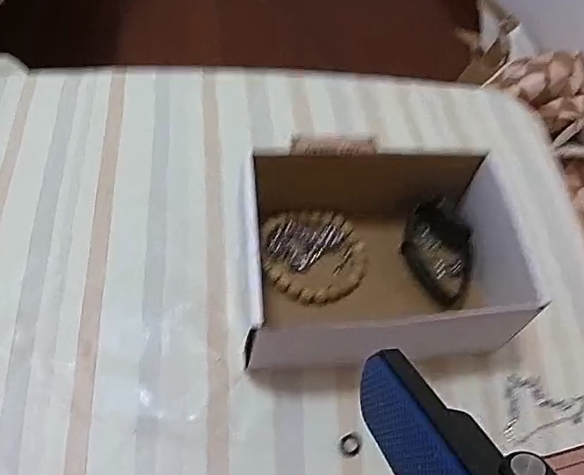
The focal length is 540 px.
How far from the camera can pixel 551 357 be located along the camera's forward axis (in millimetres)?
365

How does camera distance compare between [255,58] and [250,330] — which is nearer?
[250,330]

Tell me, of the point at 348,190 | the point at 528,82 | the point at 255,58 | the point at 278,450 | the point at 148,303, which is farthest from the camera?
the point at 255,58

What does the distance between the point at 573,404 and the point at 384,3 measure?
1.33 m

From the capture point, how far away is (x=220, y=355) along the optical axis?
334mm

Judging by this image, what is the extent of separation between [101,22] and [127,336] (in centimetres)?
115.0

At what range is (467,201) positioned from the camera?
0.40 meters

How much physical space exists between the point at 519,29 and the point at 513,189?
0.73 metres

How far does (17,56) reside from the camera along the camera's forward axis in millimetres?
1124

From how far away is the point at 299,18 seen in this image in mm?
1323

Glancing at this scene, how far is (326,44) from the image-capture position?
1274mm

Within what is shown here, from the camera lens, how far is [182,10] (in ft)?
4.24

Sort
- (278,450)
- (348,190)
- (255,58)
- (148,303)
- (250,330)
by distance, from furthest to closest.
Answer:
1. (255,58)
2. (348,190)
3. (148,303)
4. (278,450)
5. (250,330)

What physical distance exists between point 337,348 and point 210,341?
8.4 centimetres

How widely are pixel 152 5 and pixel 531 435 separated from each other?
4.349 ft

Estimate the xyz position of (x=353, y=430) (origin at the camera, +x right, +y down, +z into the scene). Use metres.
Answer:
(0.043, 0.118, 0.320)

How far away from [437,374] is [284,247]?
140mm

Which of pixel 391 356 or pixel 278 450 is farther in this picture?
pixel 278 450

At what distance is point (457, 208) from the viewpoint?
0.41m

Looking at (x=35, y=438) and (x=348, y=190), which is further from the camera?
(x=348, y=190)

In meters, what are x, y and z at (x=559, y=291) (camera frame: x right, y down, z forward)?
(0.222, 0.046, 0.399)

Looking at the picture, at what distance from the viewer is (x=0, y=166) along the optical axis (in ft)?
1.28

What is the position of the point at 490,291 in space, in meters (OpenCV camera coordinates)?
(0.145, 0.039, 0.368)
